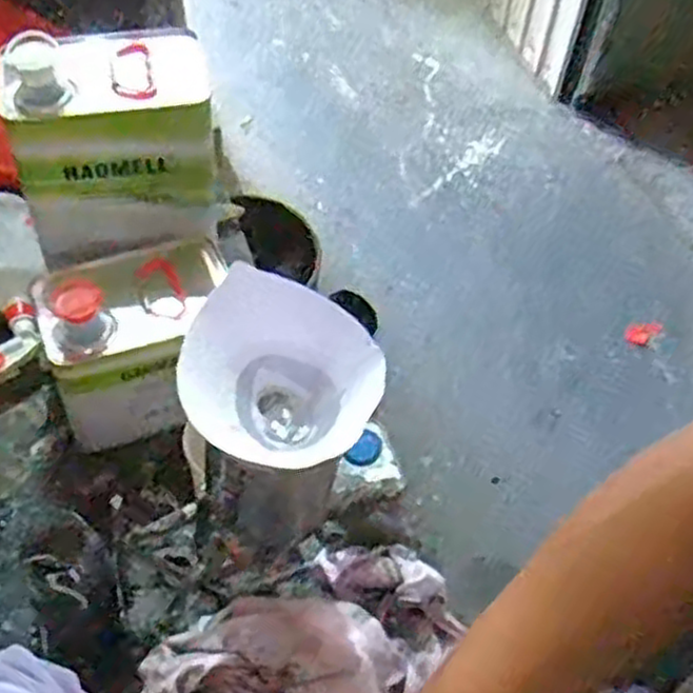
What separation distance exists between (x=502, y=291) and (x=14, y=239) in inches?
50.75

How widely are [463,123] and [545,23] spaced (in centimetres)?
30.0

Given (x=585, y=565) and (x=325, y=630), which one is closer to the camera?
(x=585, y=565)

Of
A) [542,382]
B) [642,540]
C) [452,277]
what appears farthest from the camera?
[452,277]

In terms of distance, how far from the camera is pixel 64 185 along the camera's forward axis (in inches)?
27.50

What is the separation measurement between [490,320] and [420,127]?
57.0 centimetres

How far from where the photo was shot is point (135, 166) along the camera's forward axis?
2.288ft

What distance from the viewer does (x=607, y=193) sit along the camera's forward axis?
2.002 metres

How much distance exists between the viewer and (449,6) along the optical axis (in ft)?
8.115

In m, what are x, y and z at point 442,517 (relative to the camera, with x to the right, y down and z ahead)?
(0.176, 0.318, 1.508)

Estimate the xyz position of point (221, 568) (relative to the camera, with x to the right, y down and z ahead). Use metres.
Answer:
(-0.112, 0.199, 0.713)

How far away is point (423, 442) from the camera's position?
1558 mm

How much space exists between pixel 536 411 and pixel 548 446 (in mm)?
75

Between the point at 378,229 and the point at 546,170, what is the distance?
1.479ft

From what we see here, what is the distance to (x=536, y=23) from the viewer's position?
2116mm

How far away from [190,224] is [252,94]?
1.653m

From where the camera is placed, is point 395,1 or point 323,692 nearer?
point 323,692

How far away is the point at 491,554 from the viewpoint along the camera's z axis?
4.937 ft

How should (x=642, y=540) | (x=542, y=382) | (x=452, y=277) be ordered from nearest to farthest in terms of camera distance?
1. (x=642, y=540)
2. (x=542, y=382)
3. (x=452, y=277)

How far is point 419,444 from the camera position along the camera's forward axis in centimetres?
155.2

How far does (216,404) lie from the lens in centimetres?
46.3

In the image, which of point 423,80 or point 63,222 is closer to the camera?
point 63,222

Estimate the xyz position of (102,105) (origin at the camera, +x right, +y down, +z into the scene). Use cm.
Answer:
(-20.3, -20.0, 66.0)
